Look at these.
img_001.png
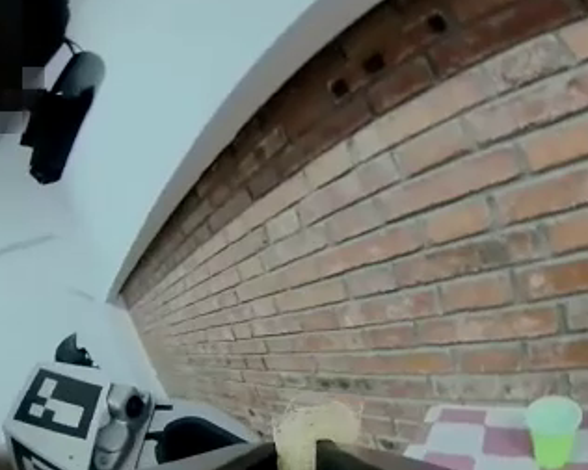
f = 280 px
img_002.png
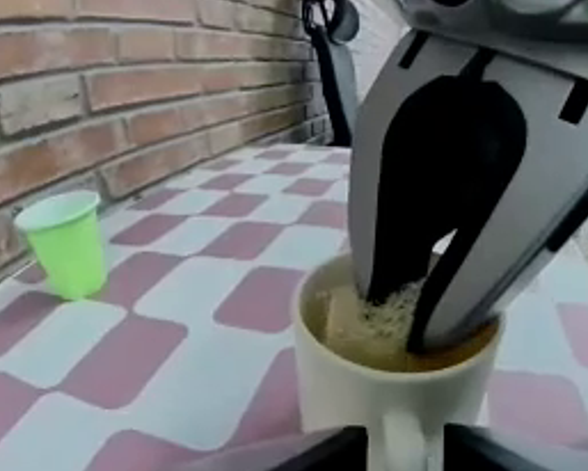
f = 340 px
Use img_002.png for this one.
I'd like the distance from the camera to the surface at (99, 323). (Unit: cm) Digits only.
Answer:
28.1
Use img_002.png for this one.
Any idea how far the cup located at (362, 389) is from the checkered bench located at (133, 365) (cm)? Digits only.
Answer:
18.6
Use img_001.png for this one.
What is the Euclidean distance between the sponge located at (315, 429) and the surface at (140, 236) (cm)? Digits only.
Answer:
116.3
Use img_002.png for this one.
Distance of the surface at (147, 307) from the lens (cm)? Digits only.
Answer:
29.7
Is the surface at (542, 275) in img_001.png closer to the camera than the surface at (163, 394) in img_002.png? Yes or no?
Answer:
no
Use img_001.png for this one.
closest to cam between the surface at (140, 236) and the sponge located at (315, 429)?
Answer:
sponge located at (315, 429)
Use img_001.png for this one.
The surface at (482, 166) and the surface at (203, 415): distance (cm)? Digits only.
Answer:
48.6
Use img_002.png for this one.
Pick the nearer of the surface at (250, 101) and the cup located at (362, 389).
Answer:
cup located at (362, 389)
